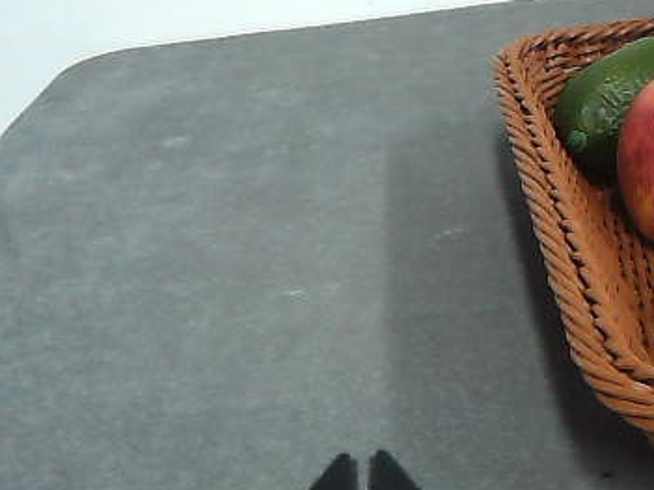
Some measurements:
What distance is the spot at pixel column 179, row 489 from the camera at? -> 28.5 centimeters
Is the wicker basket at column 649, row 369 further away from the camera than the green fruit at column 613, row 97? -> No
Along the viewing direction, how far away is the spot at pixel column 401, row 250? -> 39.3 centimeters
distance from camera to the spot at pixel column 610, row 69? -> 38.0 centimeters
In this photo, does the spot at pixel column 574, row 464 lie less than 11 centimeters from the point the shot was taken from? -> No
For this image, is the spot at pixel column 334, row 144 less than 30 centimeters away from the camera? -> No
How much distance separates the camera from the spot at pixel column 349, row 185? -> 45.9 centimeters
